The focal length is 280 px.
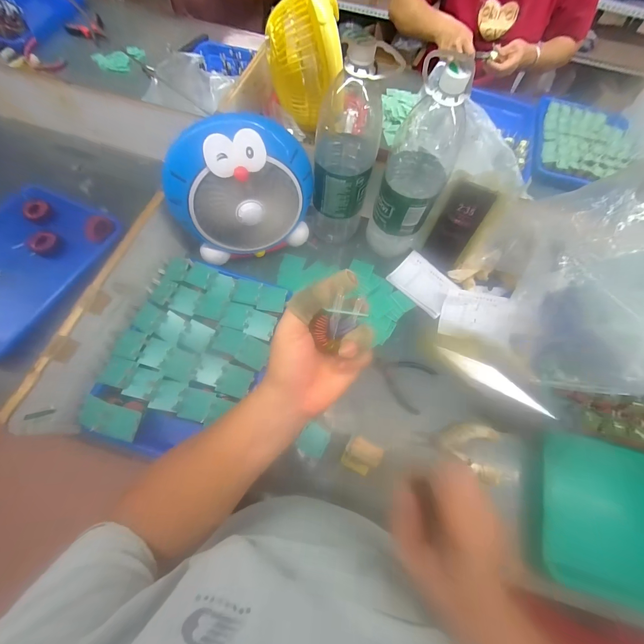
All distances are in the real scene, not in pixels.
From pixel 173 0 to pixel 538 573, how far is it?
1988mm

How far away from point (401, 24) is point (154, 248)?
1.05 meters

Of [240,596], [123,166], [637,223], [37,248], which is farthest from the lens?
[123,166]

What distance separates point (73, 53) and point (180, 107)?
2.371 ft

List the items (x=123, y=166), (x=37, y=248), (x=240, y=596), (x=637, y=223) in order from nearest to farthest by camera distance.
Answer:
1. (x=240, y=596)
2. (x=637, y=223)
3. (x=37, y=248)
4. (x=123, y=166)

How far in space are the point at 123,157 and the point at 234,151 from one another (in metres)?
0.50

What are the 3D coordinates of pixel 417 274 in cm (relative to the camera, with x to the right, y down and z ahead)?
(20.1, -10.0, 59.2)

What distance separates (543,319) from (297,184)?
1.575 ft

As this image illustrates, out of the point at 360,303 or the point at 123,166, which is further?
the point at 123,166

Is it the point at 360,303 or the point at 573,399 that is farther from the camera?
the point at 573,399

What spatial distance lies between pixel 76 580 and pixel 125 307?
36.2cm

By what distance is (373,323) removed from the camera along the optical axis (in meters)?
0.54

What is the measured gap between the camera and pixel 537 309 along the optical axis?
0.49 meters

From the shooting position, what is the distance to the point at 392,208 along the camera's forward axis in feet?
1.59

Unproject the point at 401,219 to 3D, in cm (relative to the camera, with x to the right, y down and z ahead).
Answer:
(14.0, -18.1, 49.5)

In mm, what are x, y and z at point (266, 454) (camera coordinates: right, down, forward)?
(-56, 133, 281)

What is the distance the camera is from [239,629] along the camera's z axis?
0.592ft

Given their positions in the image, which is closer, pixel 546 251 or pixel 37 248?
pixel 546 251

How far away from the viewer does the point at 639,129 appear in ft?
2.44

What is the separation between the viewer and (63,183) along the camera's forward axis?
0.64 m

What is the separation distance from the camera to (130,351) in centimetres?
44.7

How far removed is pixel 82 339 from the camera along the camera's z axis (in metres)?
0.40

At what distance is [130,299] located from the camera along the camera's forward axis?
18.24 inches
